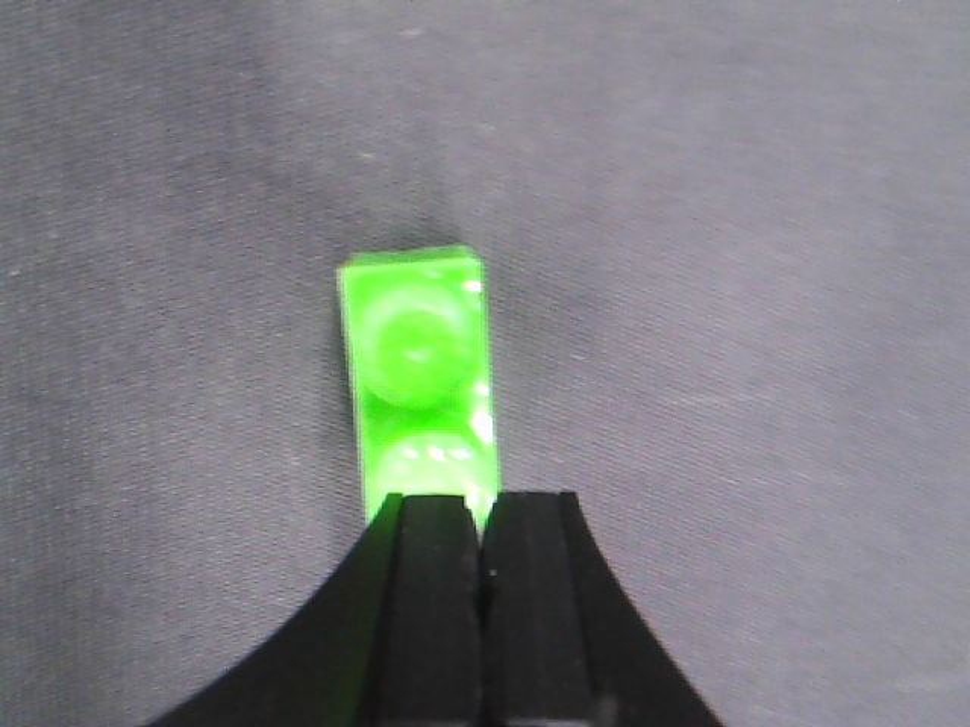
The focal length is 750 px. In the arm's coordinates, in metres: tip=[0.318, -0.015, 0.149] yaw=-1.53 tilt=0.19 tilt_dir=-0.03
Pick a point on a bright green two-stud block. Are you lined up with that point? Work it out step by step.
Bright green two-stud block: pixel (417, 365)
Where the gripper would land: (454, 383)
Offset right in the picture ≈ -0.009 m
Offset up in the picture ≈ 0.014 m
Picture right, in the arm's axes = (cos(yaw), sin(yaw)) = (cos(-1.53), sin(-1.53)) = (0.041, -0.999)
Picture up, in the arm's axes = (-sin(yaw), cos(yaw)) = (0.999, 0.041)
Move = offset right · picture right + offset up · picture up = -0.009 · (0.041, -0.999) + 0.014 · (0.999, 0.041) = (0.014, 0.010) m
Goal = tip + move = (0.318, -0.015) + (0.014, 0.010) = (0.332, -0.005) m
Length of the move = √(0.014² + 0.010²) = 0.017 m
Lined up (within 0.02 m)? 0.017 < 0.02, so yes
